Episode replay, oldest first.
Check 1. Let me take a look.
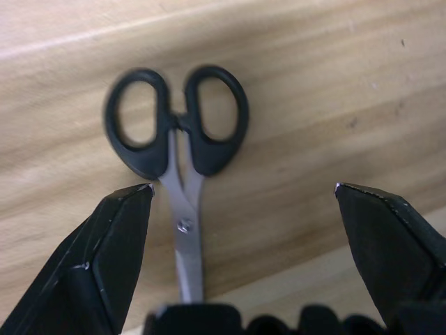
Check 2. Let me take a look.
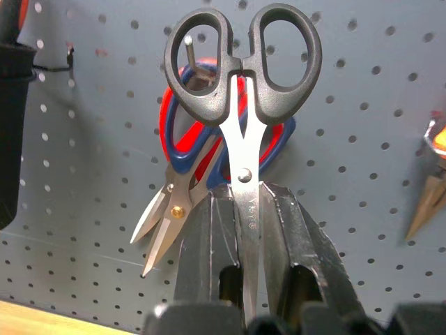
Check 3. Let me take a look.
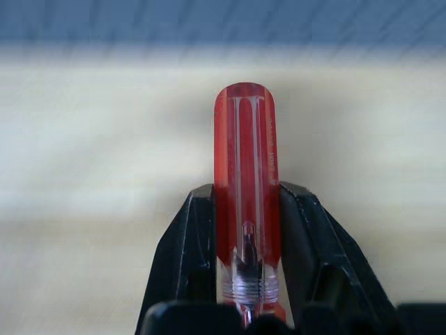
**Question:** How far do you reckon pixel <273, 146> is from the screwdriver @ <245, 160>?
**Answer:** 12 mm

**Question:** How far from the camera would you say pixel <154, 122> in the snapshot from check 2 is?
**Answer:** 212 mm

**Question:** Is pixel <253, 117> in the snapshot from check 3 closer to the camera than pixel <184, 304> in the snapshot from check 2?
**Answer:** No

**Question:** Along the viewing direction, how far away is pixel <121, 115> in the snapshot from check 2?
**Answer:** 214 mm

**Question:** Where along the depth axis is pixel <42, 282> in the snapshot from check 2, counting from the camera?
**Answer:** 291 mm

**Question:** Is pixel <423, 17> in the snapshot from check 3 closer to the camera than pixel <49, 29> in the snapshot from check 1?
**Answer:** No

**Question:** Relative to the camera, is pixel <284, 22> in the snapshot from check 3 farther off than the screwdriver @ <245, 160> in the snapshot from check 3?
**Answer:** Yes

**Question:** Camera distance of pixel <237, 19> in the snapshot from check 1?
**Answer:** 134 mm

